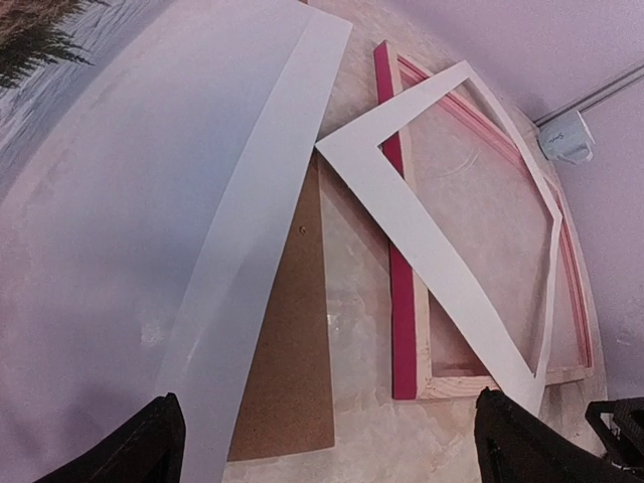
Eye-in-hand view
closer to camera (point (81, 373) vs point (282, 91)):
point (81, 373)
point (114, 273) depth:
13.5cm
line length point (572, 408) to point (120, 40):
61.6cm
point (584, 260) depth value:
59.6cm
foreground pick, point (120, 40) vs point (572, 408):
point (120, 40)
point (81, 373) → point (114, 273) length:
4.6cm
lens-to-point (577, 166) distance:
69.0cm
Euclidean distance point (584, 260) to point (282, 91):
68.9cm
